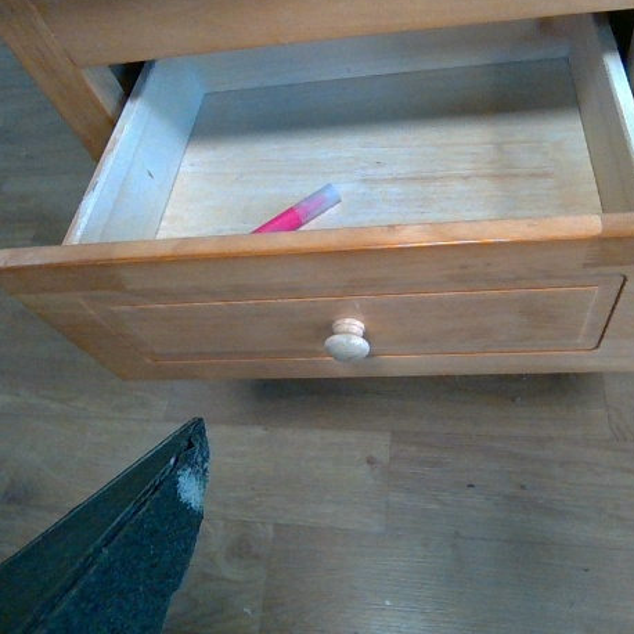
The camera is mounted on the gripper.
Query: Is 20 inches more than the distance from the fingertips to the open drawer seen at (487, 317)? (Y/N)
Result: Y
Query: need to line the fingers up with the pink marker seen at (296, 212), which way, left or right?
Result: left
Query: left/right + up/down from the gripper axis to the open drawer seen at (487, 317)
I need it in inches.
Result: right by 2.0 inches; down by 3.3 inches
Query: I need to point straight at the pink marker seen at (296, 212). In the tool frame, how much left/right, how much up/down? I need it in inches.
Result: left by 2.7 inches; down by 2.8 inches
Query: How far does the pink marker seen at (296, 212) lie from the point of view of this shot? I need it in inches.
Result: 15.8 inches
